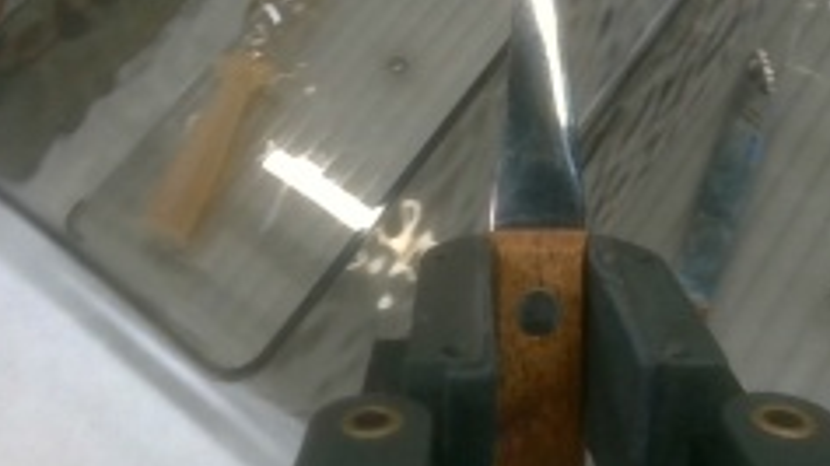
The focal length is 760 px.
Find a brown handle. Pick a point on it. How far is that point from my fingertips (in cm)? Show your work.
Where the fingertips would meet: pixel (528, 289), depth ≈ 11.2 cm
Brown handle: pixel (194, 180), depth ≈ 28.0 cm
Forward = object depth − fingertip depth = 28.0 − 11.2 = 16.8 cm
Right of the fingertips ≈ -11.0 cm
Down from the fingertips ≈ -3.0 cm
Total distance = √(forward² + right² + down²) = √(16.8² + (-11.0)² + (-3.0)²) = 20.3 cm
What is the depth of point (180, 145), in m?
0.307
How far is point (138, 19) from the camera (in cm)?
29.8
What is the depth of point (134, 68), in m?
0.307
